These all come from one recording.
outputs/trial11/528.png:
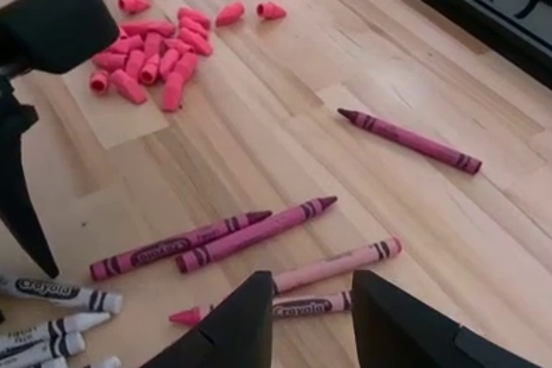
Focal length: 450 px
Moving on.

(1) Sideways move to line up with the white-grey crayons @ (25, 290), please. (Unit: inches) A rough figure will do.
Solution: About 5 inches to the left.
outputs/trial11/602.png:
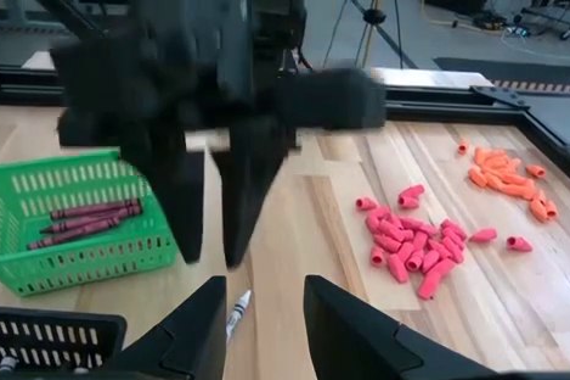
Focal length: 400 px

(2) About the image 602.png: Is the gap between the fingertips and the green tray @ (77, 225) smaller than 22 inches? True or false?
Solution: True.
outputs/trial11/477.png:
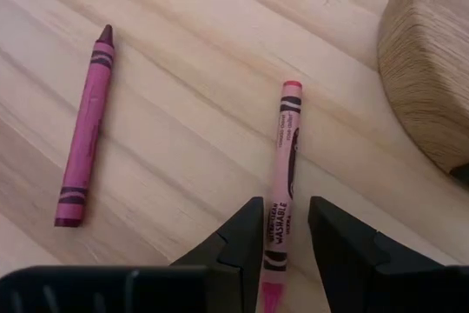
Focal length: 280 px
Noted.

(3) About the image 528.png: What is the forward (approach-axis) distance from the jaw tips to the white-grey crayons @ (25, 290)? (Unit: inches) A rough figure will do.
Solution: About 3 inches along the axis.
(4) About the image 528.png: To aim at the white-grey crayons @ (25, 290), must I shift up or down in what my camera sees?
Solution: Move the hand down.
